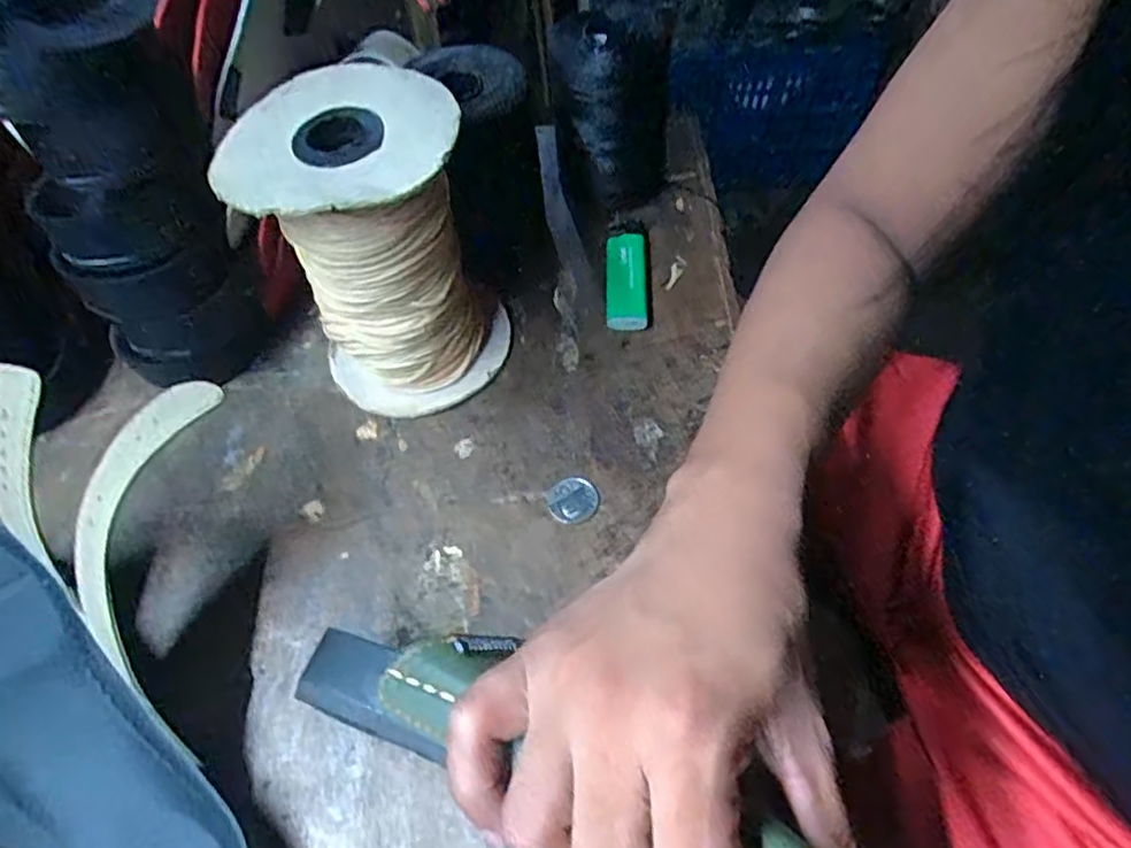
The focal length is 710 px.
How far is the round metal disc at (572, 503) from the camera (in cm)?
35.0
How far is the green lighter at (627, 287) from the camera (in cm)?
42.5
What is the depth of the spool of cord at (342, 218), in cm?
35.2
